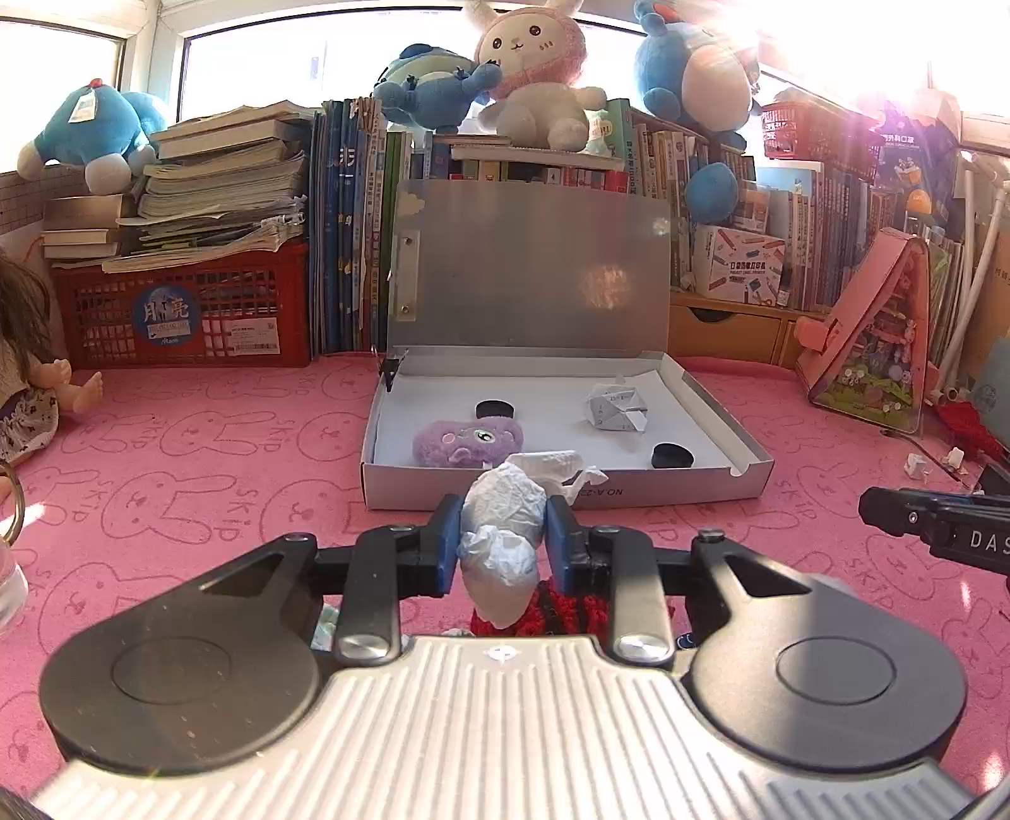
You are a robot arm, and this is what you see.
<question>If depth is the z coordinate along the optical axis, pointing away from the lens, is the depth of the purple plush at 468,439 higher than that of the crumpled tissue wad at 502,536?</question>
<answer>yes</answer>
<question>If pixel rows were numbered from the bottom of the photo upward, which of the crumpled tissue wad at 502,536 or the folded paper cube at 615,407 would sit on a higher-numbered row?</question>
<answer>the folded paper cube</answer>
